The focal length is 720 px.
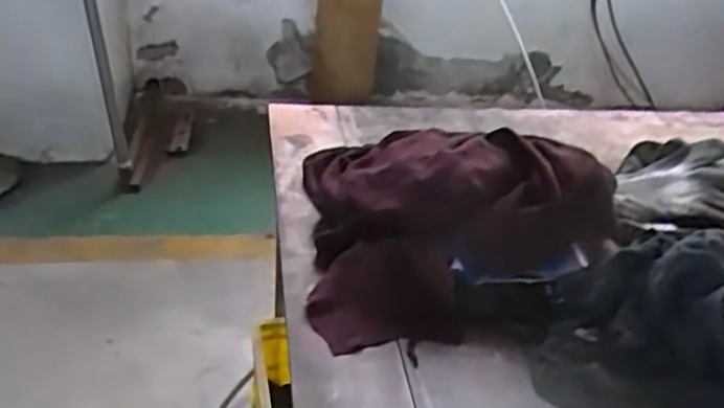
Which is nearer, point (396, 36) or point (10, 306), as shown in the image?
point (10, 306)

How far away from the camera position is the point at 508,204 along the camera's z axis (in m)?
0.742

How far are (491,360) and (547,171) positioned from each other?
217 mm

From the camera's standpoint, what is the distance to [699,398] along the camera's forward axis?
2.019 feet

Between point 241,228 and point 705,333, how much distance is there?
1.456 meters

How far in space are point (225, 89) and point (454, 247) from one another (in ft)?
6.026

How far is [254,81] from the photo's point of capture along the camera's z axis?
8.057 feet

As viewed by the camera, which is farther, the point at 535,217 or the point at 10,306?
the point at 10,306

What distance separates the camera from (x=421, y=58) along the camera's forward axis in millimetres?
2669

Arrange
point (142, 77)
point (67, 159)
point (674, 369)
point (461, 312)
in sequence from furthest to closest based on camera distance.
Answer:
point (142, 77), point (67, 159), point (461, 312), point (674, 369)

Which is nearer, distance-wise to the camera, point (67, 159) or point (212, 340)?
point (212, 340)

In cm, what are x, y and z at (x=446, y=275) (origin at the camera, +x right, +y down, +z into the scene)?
(8.3, 7.1, 70.6)

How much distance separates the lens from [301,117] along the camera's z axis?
1053mm

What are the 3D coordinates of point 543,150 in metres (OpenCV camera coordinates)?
(0.198, -0.059, 0.781)

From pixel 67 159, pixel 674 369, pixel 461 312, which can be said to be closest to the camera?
pixel 674 369

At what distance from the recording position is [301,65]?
2.467 metres

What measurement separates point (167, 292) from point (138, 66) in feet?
3.039

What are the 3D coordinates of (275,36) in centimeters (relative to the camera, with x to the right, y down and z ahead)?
(-29.0, -56.4, 240.8)

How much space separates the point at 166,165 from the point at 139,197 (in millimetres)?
132

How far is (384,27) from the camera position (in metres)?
2.513

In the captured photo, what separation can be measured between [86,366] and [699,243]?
1218 millimetres

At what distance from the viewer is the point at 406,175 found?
76.6cm

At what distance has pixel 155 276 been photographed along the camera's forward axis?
5.586ft
